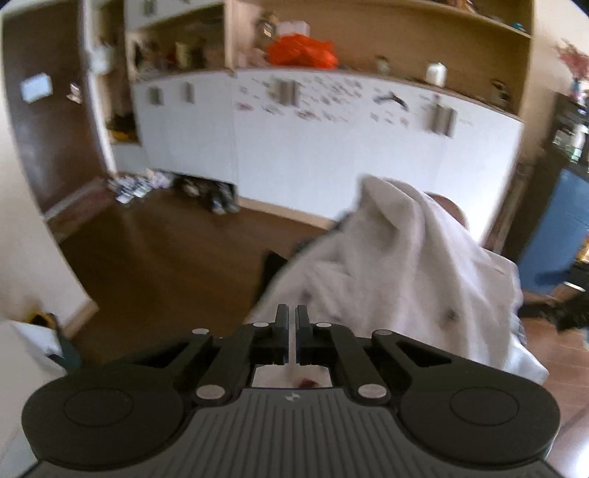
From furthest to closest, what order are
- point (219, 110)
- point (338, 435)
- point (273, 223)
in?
point (273, 223) → point (219, 110) → point (338, 435)

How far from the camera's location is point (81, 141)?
208.1 centimetres

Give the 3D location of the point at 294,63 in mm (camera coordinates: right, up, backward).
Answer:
(13, 940, -1197)

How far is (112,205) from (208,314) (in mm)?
1578

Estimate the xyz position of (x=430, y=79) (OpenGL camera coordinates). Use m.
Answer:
(0.706, 0.846, -1.085)

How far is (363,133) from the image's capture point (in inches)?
51.27

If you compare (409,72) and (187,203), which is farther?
(187,203)

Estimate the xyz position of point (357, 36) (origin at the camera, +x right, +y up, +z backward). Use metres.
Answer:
(0.379, 1.210, -1.222)

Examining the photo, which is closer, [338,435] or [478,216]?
[338,435]

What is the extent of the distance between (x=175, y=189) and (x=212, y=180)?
510 millimetres

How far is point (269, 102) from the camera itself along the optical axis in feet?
4.59

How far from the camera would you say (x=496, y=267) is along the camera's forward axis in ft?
0.88

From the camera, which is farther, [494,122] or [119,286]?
[119,286]

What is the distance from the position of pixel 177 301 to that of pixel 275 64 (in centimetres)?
136.3

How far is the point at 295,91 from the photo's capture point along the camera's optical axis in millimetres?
1302

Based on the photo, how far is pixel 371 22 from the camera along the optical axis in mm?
1140

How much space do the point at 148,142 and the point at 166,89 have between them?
0.58 meters

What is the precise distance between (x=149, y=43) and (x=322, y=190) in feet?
6.34

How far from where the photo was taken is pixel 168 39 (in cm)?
161.6

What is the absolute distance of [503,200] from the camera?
124.5 cm

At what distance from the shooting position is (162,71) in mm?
1689

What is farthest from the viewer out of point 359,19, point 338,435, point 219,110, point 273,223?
point 273,223

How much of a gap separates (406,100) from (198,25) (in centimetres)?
161.2
